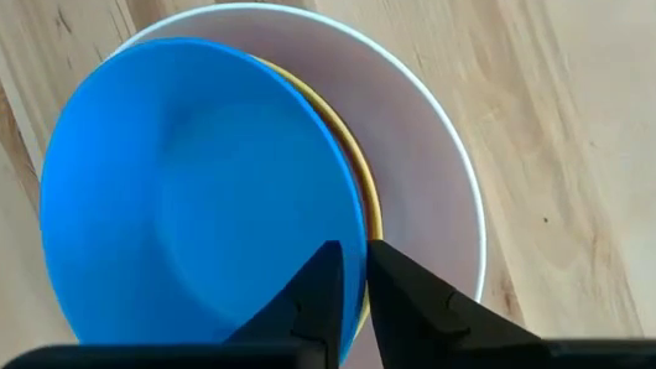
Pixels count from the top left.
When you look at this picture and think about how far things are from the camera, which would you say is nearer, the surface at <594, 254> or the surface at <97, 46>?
surface at <594, 254>
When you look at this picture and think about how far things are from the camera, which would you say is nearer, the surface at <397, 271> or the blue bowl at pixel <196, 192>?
surface at <397, 271>
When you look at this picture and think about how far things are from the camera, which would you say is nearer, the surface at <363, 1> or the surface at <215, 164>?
surface at <215, 164>
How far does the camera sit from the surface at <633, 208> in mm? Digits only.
165
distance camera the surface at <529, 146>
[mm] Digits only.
170
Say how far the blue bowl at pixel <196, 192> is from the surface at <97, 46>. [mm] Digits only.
115
